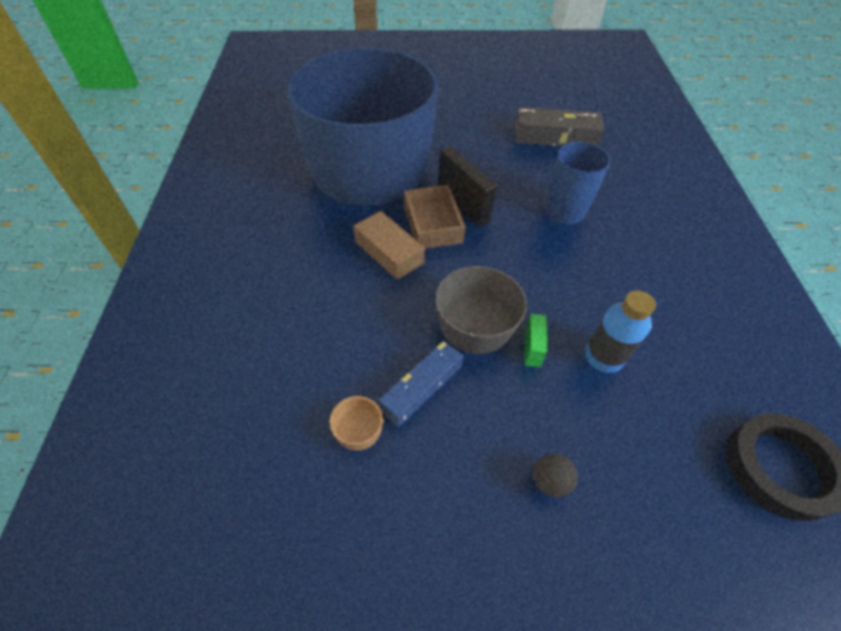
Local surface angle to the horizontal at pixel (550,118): 1 deg
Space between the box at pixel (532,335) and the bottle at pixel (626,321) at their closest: 0.055 metres
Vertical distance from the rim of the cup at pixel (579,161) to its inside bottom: 0.091 metres
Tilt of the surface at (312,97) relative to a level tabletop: 87 deg
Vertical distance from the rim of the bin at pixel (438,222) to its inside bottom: 0.025 metres
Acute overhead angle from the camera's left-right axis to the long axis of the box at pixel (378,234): 49 deg
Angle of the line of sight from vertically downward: 37 deg
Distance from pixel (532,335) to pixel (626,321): 0.103 metres
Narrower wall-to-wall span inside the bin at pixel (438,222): 0.059 metres
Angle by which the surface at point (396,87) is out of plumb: 3 deg
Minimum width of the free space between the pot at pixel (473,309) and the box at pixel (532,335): 0.011 metres
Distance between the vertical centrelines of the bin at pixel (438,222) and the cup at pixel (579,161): 0.208 metres
